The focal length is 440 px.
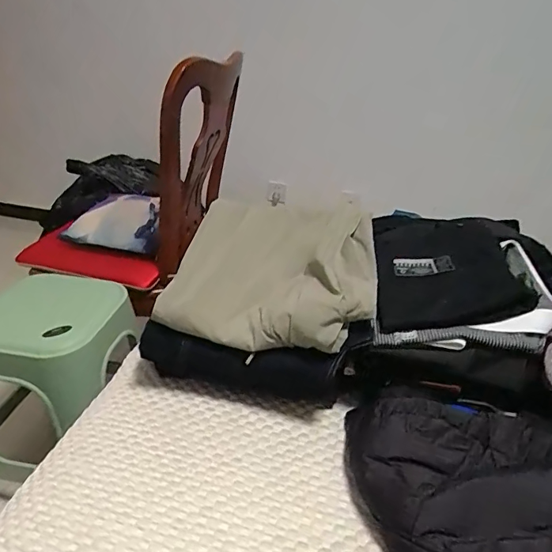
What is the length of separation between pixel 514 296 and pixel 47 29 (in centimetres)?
166.3

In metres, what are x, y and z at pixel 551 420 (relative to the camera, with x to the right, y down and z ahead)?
(0.352, 0.184, 0.562)

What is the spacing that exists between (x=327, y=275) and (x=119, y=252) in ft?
2.31

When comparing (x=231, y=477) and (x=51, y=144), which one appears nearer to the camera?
(x=231, y=477)

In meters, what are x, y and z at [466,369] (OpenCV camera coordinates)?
(0.255, 0.126, 0.590)

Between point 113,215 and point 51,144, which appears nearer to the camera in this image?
point 113,215

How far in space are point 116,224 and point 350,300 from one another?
2.668 ft

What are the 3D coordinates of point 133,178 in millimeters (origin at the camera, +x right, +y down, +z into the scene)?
(-556, -381, 1714)

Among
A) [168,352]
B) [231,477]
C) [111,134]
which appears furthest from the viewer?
[111,134]

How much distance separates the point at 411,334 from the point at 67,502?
0.48 metres

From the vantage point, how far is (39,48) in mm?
1564

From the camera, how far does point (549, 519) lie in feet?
1.48

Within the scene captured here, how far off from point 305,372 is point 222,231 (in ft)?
0.81

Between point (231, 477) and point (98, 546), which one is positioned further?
point (231, 477)

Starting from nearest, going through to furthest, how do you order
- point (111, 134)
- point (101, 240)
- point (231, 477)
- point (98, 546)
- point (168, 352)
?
point (98, 546)
point (231, 477)
point (168, 352)
point (101, 240)
point (111, 134)

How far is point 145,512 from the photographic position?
20.20 inches

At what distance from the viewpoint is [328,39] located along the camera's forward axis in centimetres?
71.6

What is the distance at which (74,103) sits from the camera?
1.64 metres

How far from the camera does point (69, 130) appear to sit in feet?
5.56

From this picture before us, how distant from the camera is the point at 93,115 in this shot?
1.62 meters

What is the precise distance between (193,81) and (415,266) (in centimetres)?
55.5

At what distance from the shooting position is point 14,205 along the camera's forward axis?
2.09 meters

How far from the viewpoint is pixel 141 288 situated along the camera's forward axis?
1078mm
